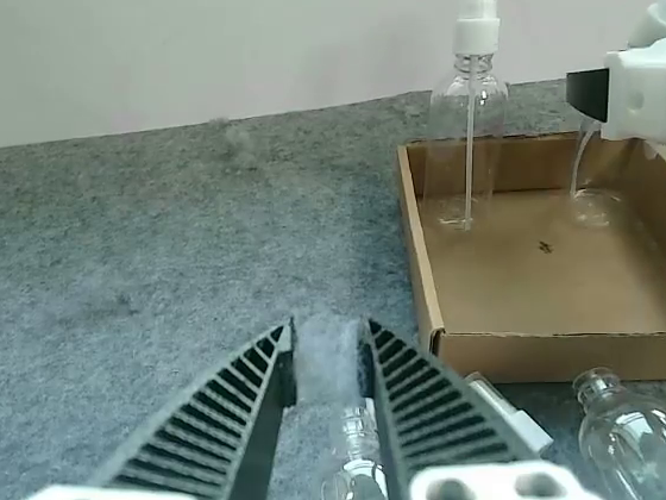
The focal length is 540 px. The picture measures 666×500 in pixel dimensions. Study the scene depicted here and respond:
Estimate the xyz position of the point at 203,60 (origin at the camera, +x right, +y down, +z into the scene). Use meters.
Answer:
(-0.102, -0.150, 0.424)

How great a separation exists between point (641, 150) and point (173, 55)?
33.6cm

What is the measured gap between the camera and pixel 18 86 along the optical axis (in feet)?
1.37

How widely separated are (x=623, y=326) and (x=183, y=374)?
0.23 meters

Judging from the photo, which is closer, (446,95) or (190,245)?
(446,95)

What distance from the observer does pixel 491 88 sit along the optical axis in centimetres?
28.6

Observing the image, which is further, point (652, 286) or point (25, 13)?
point (25, 13)

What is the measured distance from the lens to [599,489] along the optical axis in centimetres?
22.1

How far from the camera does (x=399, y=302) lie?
298mm

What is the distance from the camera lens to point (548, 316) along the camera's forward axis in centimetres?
28.5

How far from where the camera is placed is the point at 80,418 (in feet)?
0.84

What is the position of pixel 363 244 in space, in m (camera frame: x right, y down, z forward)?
(0.019, -0.003, 0.334)

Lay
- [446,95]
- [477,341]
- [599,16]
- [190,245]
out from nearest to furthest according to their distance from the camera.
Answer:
[477,341] < [446,95] < [190,245] < [599,16]

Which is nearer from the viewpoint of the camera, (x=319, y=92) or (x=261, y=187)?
(x=261, y=187)

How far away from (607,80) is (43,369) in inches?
11.96

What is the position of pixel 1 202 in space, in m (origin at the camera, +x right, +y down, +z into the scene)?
(-0.240, -0.034, 0.386)

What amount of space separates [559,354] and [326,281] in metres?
0.13

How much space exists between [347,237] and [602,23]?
0.990 feet

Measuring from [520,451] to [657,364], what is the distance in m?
0.20

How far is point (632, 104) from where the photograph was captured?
22.5 centimetres

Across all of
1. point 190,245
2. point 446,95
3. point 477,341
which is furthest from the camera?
point 190,245

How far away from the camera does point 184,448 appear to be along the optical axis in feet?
0.30

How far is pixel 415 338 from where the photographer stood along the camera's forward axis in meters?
0.28
